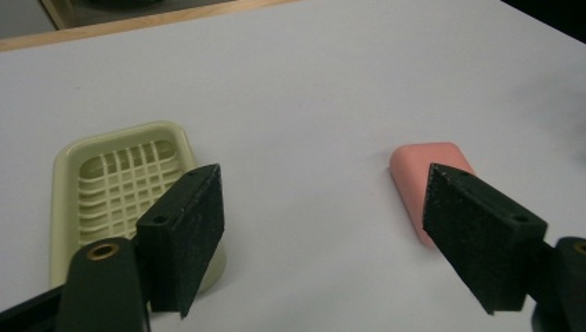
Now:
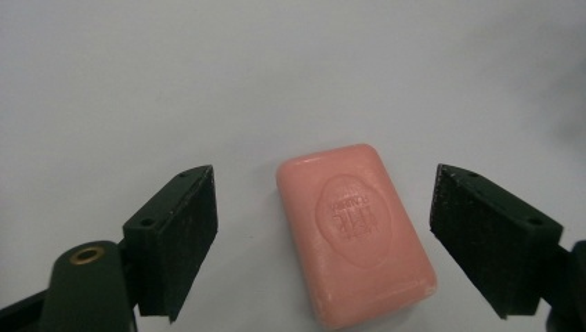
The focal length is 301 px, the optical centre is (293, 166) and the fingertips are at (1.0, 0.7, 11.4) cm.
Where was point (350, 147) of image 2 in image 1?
[442, 142]
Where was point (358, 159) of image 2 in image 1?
[448, 150]
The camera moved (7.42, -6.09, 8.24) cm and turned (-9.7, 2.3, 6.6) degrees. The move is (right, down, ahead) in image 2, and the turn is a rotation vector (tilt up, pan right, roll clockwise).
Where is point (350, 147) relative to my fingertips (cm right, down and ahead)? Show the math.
Same point in image 1: (442, 142)
Lens distortion: small
With the camera's turn undone = (442, 142) rotated by (9.7, -2.3, -6.6) degrees = (425, 74)
Shift in x = 425 - 350 = 75 px
Pixels from centre = 425 - 293 = 132 px
Depth = (focal length · move right - pixels from centre · move ahead) / shift = (301 · 7.42 - 132 · 8.24) / 75 = (2233.42 - 1087.68) / 75 = 1145.74 / 75 = 15.3 cm
Right of the camera = (x - centre x) · depth / focal length = (350 - 293) · 15.3 / 301 = 2.9 cm
Down from the camera = (y - centre y) · depth / focal length = (147 - 166) · 15.3 / 301 = -1.0 cm
Offset = (right, down, depth) - fingertips = (2.9, -1.0, 15.3) - (1.0, 0.7, 11.4) = (1.9, -1.7, 3.9) cm
Between the fingers? no
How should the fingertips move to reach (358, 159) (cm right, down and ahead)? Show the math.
Same point in image 1: (448, 150)
Lens distortion: small
With the camera's turn undone = (448, 150) rotated by (9.7, -2.3, -6.6) degrees = (431, 81)
Shift in y = 81 - 159 = -78 px
Pixels from centre = 81 - 166 = -85 px
Depth = (focal length · move down - pixels from centre · move ahead) / shift = (301 · (-6.09) - (-85) · 8.24) / (-78) = (-1833.09 - (-700.4)) / (-78) = -1132.69 / (-78) = 14.5 cm
Right of the camera = (x - centre x) · depth / focal length = (358 - 293) · 14.5 / 301 = 3.1 cm
Down from the camera = (y - centre y) · depth / focal length = (159 - 166) · 14.5 / 301 = -0.3 cm
Offset = (right, down, depth) - fingertips = (3.1, -0.3, 14.5) - (1.0, 0.7, 11.4) = (2.1, -1.0, 3.1) cm
Between the fingers? no
